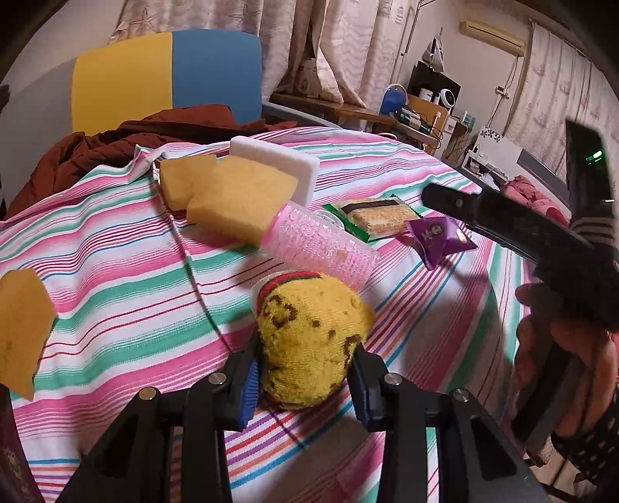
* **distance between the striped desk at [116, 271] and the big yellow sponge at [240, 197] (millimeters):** 108
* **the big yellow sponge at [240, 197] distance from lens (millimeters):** 162
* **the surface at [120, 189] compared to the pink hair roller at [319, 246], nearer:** pink hair roller at [319, 246]
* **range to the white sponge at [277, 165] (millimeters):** 204
